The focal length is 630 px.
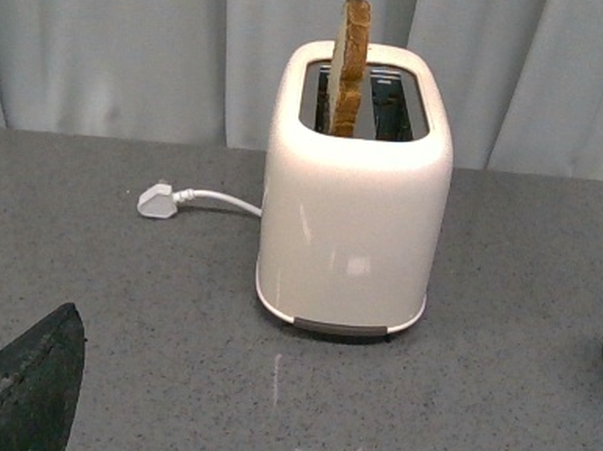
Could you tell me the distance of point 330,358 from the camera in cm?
47.8

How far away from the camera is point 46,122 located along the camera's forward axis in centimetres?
76.1

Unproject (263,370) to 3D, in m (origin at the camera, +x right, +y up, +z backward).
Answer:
(-0.029, -0.108, -0.464)

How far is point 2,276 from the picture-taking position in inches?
20.93

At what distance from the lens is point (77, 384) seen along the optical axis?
0.097m

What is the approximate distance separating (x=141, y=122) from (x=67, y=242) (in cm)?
22.5

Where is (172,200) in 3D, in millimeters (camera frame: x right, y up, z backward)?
(-126, 25, -607)

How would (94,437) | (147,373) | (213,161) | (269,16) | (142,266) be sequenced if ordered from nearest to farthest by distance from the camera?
(94,437) < (147,373) < (142,266) < (269,16) < (213,161)

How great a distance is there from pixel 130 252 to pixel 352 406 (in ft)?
0.827

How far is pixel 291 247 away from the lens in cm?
44.7

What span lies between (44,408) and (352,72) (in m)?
0.350

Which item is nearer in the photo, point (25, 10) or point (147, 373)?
point (147, 373)

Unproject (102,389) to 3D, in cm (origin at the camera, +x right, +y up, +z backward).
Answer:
(-14.1, -11.6, -43.9)

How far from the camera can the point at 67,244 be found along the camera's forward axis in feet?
1.887

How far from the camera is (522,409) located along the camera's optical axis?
0.452 meters

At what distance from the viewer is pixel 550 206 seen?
0.681 metres

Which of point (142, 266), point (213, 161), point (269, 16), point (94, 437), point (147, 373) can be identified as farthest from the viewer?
point (213, 161)

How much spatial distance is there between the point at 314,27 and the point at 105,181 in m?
0.279

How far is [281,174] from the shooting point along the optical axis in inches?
16.66

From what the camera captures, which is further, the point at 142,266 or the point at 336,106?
the point at 142,266

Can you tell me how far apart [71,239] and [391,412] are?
33.4 cm

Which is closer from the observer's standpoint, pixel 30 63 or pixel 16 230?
pixel 16 230

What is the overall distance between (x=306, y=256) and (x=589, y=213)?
385 mm
